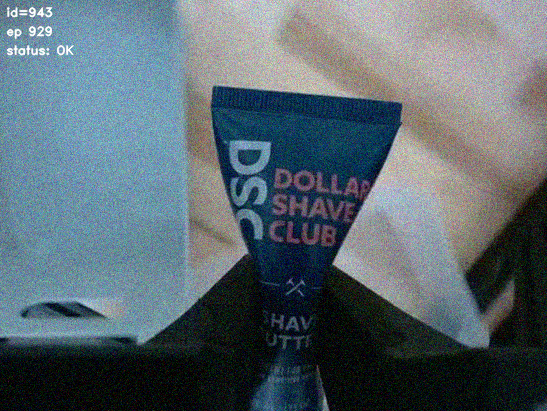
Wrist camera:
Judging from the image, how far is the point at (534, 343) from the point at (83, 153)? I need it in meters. It's about 0.30 metres.
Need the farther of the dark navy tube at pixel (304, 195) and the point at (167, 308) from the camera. I'd go with the point at (167, 308).
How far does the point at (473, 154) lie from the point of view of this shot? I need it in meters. Roughly 0.27 metres.
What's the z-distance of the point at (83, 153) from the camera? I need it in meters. Maybe 0.24 metres.
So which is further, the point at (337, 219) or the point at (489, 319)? It's the point at (489, 319).
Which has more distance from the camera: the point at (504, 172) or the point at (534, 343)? That would be the point at (504, 172).
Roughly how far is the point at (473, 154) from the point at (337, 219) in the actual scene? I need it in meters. approx 0.23 metres
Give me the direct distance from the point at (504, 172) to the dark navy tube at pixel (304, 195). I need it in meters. About 0.25 metres, straight-line.
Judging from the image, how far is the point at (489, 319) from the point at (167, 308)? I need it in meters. They're about 0.24 metres apart.
